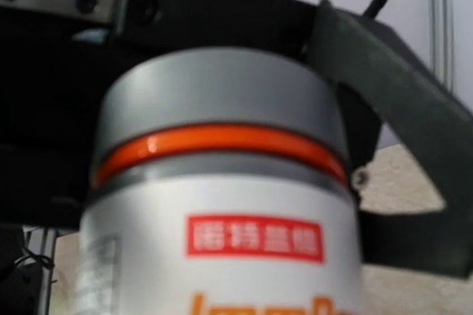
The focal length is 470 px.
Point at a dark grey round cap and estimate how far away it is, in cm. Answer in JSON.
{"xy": [202, 85], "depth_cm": 7.7}
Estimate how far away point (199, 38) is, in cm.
10.7
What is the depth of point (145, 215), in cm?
6.9
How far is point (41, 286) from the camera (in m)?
0.596
